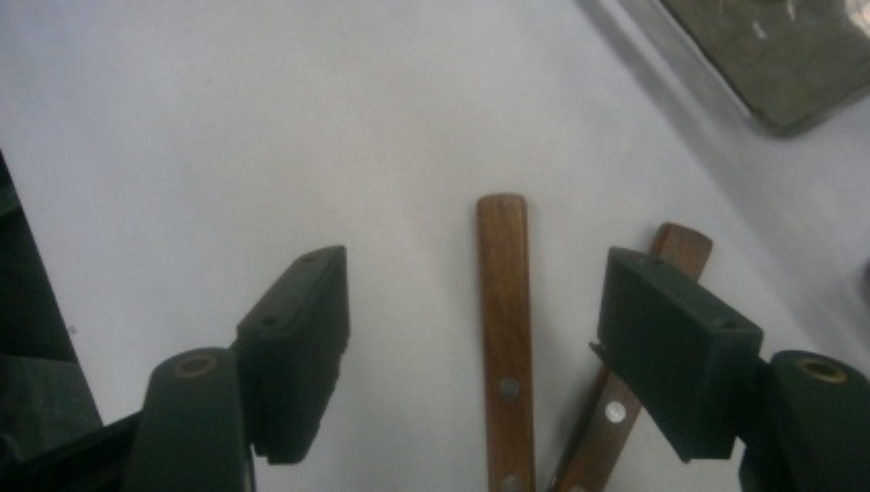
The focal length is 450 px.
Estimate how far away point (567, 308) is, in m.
0.149
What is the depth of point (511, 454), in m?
0.133
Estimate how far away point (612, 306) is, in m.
0.095
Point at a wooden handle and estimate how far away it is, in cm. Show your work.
Location: (503, 244)
Opposite edges: (485, 344), (530, 342)
Size in the image = √((530 - 485)² + (344 - 342)²) = 45 px
Actual size ≈ 1.4 cm
Depth = focal length · actual size / size in the image = 450 · 1.4 / 45 = 14.0 cm
